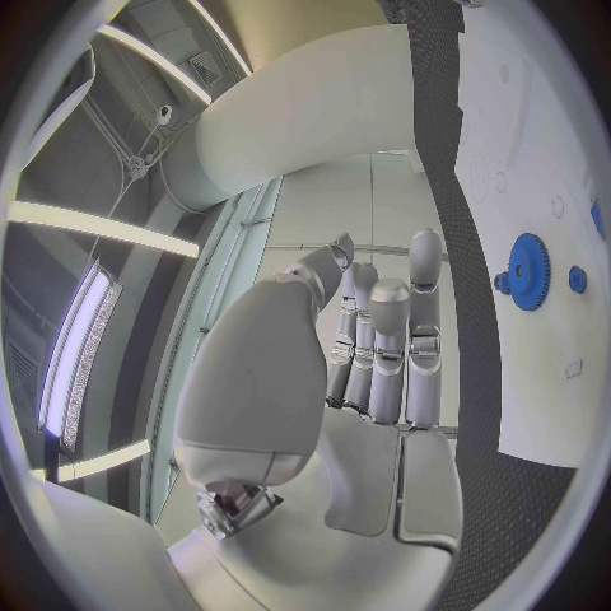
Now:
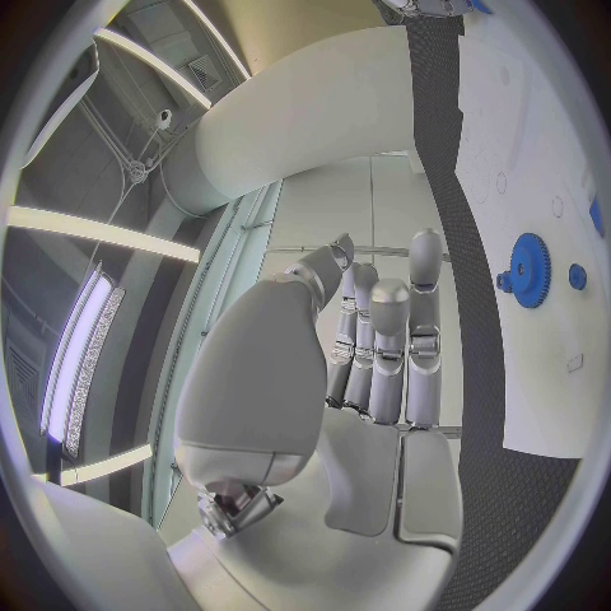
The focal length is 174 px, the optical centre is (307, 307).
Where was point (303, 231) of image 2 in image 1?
[303, 228]
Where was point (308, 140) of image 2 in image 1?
[308, 137]
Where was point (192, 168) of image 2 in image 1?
[192, 164]
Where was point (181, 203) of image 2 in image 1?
[181, 199]
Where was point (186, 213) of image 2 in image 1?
[186, 209]
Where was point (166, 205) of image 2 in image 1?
[165, 201]
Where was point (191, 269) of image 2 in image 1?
[190, 264]
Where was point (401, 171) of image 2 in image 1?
[402, 170]
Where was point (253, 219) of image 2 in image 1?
[253, 215]
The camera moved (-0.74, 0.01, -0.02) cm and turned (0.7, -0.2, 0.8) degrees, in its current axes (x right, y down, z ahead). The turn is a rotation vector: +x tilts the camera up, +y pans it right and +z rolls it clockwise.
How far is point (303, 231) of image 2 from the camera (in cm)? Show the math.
Same point in image 1: (303, 228)
Lens distortion: too large to triangulate
Depth by eye ≈ 141.5 cm
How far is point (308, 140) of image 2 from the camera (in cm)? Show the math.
Same point in image 1: (308, 137)
Lens distortion: too large to triangulate
Depth by eye ≈ 87.0 cm
